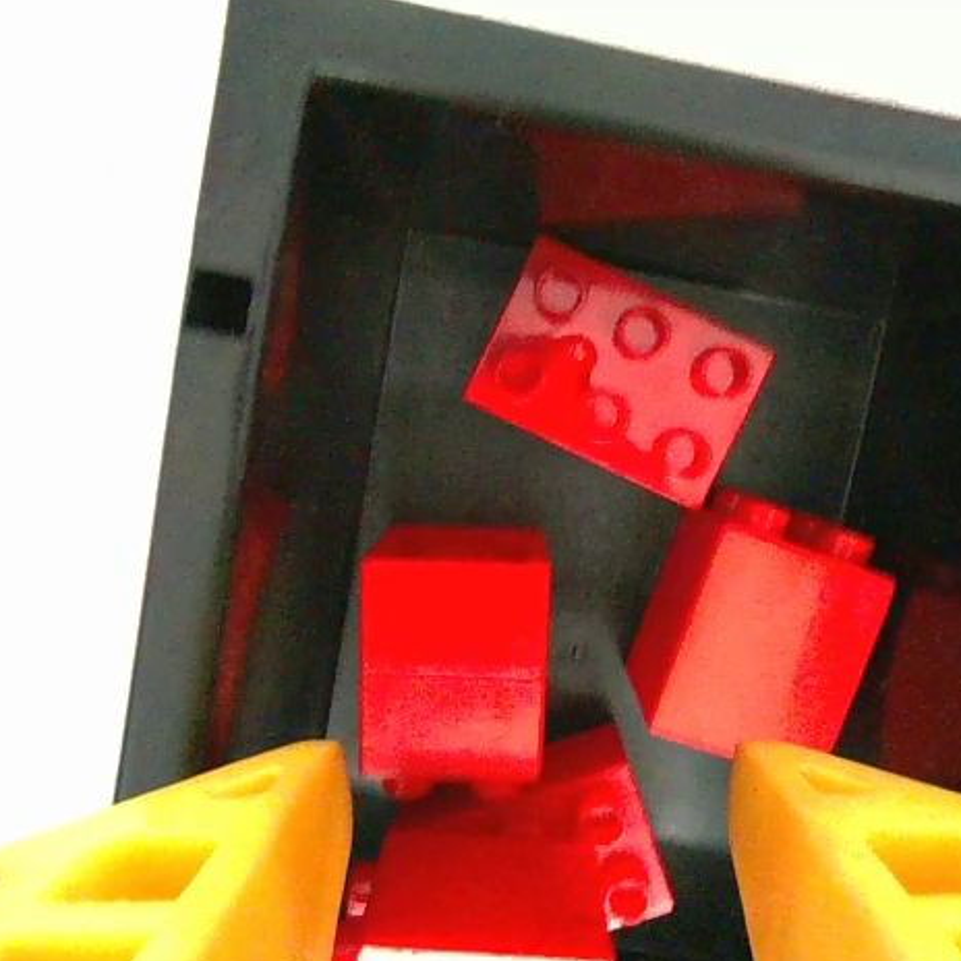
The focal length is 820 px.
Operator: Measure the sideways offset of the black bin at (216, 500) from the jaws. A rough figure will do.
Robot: 0.04 m left
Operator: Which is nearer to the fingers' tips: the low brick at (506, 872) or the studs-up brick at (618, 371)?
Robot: the low brick
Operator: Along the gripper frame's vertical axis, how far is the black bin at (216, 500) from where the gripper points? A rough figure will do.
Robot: 0.03 m up
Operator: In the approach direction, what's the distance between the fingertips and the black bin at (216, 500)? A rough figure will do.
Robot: about 0.01 m
